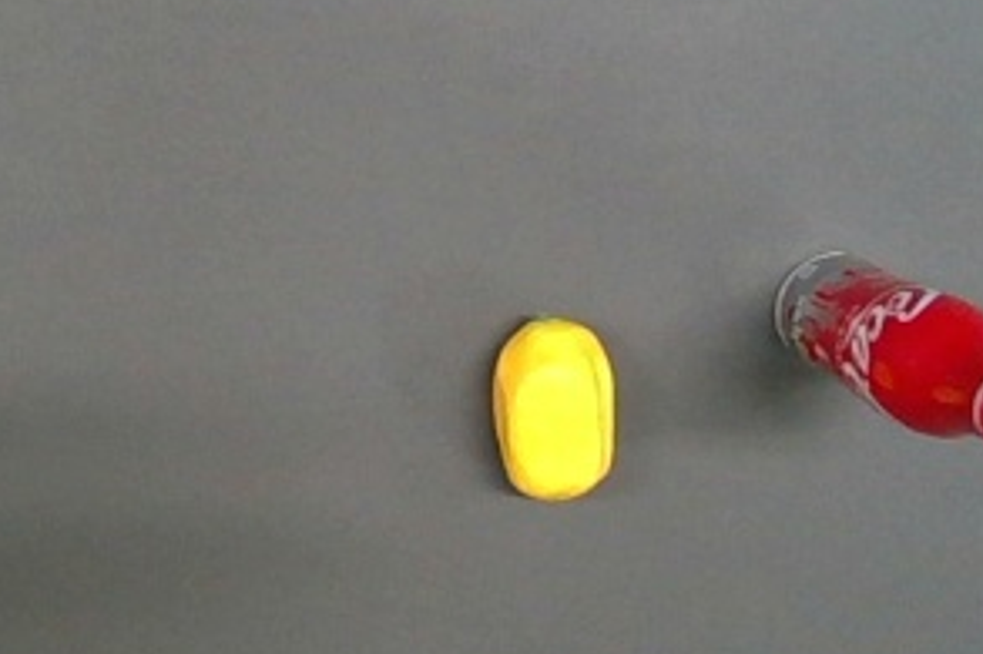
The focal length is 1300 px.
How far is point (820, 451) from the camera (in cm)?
58.3
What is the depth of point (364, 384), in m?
0.580
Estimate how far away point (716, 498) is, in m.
0.587
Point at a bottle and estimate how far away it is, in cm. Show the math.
Location: (917, 350)
Edges: (903, 423), (963, 303)
Size in pixels = √((963 − 903)² + (423 − 303)²) = 134 px
Actual size ≈ 4.8 cm
Depth = focal length × actual size ÷ size in pixels = 1300 × 4.8 ÷ 134 = 46.6 cm
